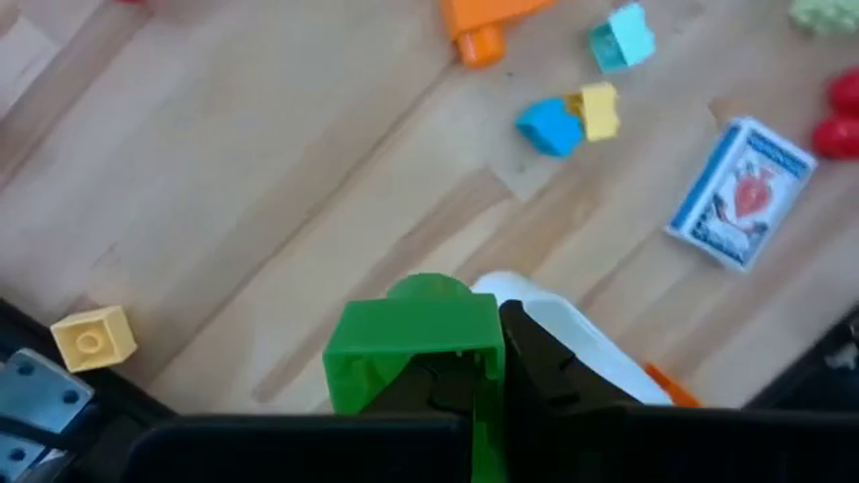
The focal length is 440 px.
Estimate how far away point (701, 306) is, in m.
0.34
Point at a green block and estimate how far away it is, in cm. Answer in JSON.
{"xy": [434, 317], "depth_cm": 8.5}
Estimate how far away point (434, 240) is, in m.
0.30
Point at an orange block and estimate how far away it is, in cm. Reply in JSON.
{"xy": [475, 24], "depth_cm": 24.4}
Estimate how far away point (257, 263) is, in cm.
29.2
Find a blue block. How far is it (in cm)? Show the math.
Position in the image: (550, 126)
Endpoints: (534, 105), (571, 152)
Size in the image = √((571 - 534)² + (152 - 105)²) = 60 px
True size ≈ 3.7 cm
Distance from the camera = focal length · true size / size in the image = 440 · 3.7 / 60 = 27.1 cm
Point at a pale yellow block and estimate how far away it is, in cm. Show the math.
Position in the image: (94, 337)
Endpoints: (88, 312), (100, 367)
Size in the image = √((100 - 88)² + (367 - 312)²) = 56 px
True size ≈ 3.6 cm
Distance from the camera = focal length · true size / size in the image = 440 · 3.6 / 56 = 28.3 cm
